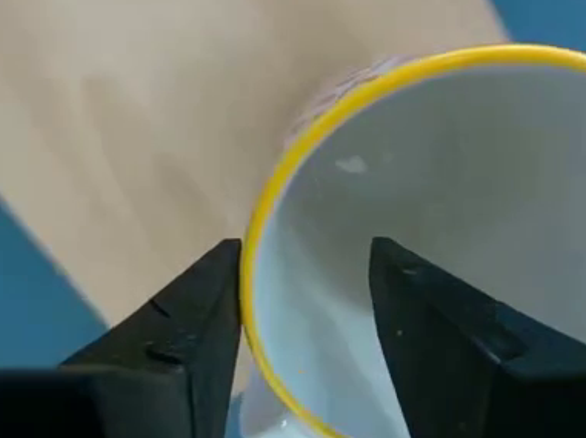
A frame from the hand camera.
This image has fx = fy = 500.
lateral correction for the yellow-rimmed white mug near column 506, row 260: right
forward reach from the fingertips to the yellow-rimmed white mug near column 506, row 260: 1.8 cm
